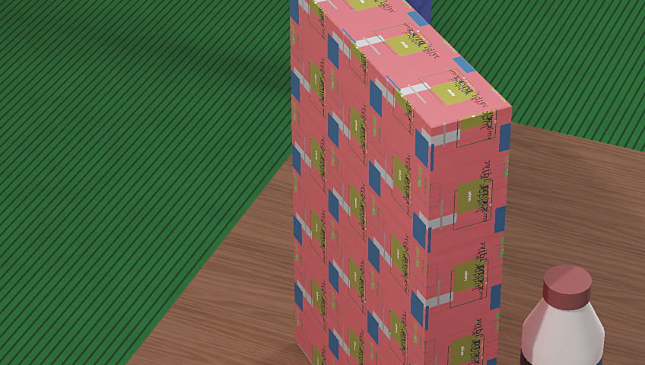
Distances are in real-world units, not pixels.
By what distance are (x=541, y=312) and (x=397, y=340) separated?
0.317 ft

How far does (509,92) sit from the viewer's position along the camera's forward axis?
3234mm

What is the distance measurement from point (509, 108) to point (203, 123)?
6.811ft

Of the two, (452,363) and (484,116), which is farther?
(452,363)

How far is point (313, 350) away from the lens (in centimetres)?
137.2

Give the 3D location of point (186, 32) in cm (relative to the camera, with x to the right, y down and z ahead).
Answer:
(-23.3, -25.8, 339.5)

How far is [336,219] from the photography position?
126.5 centimetres

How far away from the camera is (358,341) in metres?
1.285

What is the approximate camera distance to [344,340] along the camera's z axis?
4.297ft

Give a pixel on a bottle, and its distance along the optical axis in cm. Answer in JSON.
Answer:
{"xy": [563, 322], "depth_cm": 123.7}

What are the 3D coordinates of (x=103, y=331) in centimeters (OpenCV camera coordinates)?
(-30.4, 20.6, 274.1)

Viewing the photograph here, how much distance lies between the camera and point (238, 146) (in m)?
3.110

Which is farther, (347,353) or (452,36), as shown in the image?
(452,36)

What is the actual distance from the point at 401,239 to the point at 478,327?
74mm

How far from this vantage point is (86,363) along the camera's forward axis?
2.684m

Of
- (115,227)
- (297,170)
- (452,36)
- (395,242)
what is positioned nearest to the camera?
(395,242)

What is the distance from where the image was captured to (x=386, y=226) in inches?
46.86

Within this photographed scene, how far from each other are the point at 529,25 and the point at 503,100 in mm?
2320
